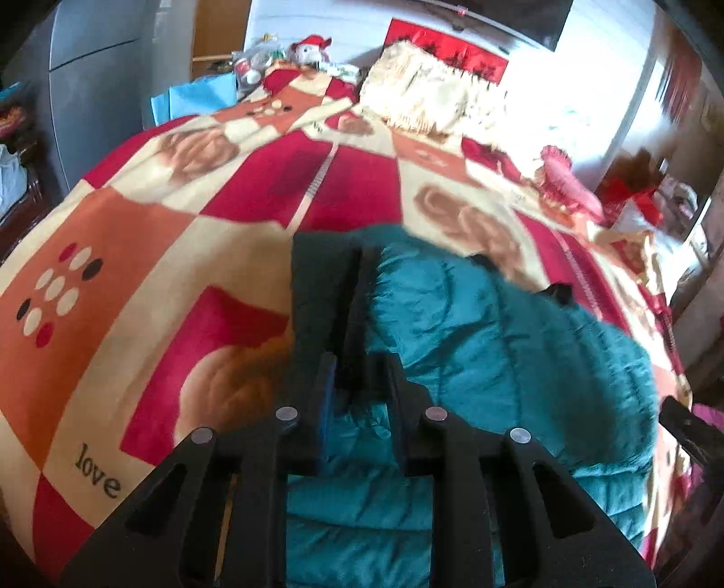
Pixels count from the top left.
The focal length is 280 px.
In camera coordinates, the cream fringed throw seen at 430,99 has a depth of 29 inches.
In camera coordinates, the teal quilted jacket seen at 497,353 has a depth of 6 inches.
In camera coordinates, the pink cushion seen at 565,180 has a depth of 29 inches.
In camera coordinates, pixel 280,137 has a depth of 18 inches.
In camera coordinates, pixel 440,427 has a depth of 3 inches.
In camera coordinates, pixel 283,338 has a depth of 9 inches.
